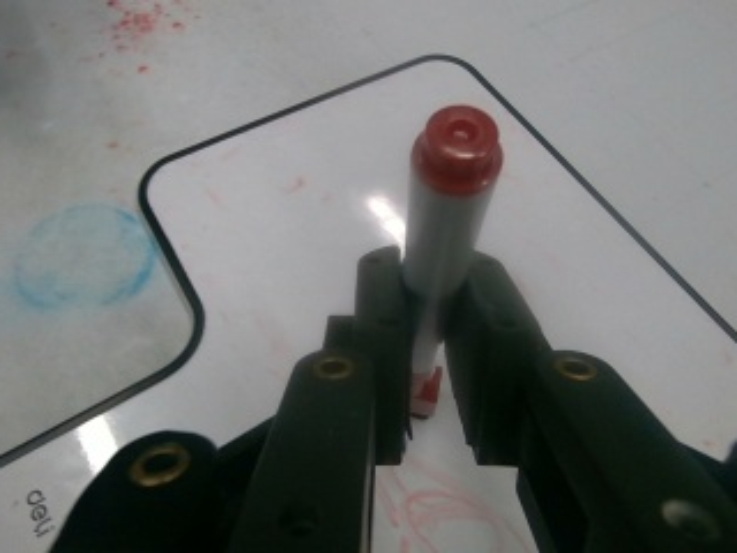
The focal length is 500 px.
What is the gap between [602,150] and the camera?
22.1 centimetres

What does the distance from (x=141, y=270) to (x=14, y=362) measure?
0.157 feet

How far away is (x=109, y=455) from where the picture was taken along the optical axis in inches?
5.91

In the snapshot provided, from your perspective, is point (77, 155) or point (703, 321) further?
point (77, 155)

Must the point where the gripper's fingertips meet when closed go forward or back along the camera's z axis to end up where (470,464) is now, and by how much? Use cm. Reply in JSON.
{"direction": "forward", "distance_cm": 4.2}

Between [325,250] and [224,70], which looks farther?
[224,70]

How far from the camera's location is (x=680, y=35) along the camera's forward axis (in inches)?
10.40

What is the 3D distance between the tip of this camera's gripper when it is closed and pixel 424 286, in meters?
0.023

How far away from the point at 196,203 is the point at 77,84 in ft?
0.292

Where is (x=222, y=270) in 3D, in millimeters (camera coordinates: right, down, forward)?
(-52, -2, 179)

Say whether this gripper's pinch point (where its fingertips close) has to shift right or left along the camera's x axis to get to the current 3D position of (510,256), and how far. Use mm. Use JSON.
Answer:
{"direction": "right", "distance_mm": 42}

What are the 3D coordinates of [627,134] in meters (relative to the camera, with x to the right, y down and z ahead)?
(0.120, -0.066, 0.227)

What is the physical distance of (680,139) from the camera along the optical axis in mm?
228

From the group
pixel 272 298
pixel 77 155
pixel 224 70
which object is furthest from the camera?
pixel 224 70

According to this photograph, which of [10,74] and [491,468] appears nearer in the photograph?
[491,468]

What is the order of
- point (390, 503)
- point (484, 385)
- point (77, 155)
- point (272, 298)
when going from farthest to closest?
point (77, 155)
point (272, 298)
point (390, 503)
point (484, 385)

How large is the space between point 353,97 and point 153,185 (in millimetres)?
93

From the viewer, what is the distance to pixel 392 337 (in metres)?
0.078

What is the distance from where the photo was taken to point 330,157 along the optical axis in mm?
206

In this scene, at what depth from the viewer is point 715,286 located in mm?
192

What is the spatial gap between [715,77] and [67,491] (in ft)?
1.079

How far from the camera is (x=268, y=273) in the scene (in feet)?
0.590

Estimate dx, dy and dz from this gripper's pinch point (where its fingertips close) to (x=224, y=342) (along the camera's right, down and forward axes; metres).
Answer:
(-0.060, 0.015, 0.055)

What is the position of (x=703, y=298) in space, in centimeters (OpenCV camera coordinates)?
(13.0, 0.9, 18.9)

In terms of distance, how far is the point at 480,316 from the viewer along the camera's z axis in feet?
0.265

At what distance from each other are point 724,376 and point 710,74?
0.167m
